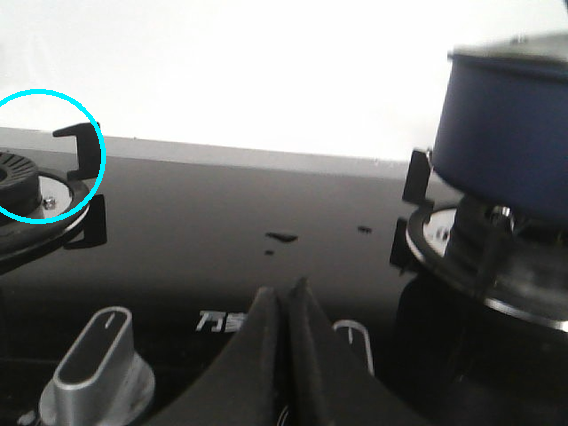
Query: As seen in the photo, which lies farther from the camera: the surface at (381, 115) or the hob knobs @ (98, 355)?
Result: the surface at (381, 115)
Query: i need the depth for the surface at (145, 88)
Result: 0.550m
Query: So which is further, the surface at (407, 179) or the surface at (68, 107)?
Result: the surface at (68, 107)
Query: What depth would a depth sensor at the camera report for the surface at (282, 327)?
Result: 0.101m
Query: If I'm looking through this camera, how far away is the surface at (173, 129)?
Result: 0.571m
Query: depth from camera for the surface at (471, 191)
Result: 0.281m
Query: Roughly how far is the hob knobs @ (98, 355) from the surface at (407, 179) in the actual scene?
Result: 0.305m
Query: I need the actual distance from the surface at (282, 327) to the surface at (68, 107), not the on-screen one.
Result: 0.552m
